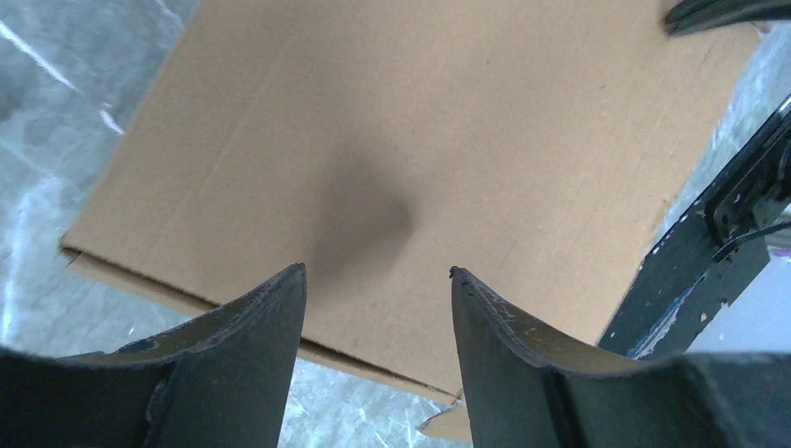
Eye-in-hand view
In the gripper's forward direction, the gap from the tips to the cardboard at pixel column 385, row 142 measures 51 millimetres.
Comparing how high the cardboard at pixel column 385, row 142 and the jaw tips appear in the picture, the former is higher.
